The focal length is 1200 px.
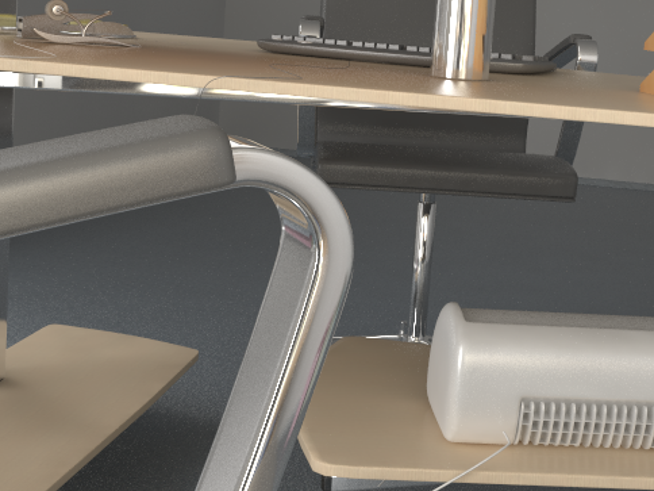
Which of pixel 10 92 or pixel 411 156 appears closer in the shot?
pixel 10 92

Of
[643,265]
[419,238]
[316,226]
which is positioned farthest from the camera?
[643,265]

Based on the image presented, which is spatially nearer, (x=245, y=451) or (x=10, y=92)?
(x=245, y=451)

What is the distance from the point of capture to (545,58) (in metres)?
1.89

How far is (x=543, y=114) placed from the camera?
1.29 meters

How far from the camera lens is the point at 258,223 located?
14.1 feet

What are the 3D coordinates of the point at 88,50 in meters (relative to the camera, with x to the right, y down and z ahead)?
(-0.33, -0.27, 1.65)

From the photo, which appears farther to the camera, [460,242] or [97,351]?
[460,242]

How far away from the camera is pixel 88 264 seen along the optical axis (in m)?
3.53

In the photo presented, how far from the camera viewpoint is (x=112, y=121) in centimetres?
473

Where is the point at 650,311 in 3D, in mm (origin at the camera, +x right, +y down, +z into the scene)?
(922, 187, 3422)

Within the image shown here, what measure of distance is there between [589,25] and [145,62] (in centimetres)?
451

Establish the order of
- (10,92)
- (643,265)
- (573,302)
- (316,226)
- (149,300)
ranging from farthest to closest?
1. (643,265)
2. (573,302)
3. (149,300)
4. (10,92)
5. (316,226)

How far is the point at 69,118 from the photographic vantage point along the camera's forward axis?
4.32 meters

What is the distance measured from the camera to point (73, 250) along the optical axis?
3.69 meters

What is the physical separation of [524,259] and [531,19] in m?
1.48

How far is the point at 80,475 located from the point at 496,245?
2.39 m

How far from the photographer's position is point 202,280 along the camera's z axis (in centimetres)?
343

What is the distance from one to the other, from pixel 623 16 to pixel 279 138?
181cm

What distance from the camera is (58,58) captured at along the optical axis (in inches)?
57.5

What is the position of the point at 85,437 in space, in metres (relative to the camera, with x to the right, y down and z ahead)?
(-0.37, 0.29, 1.87)

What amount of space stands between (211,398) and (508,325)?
3.55ft

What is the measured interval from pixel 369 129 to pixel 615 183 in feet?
11.0
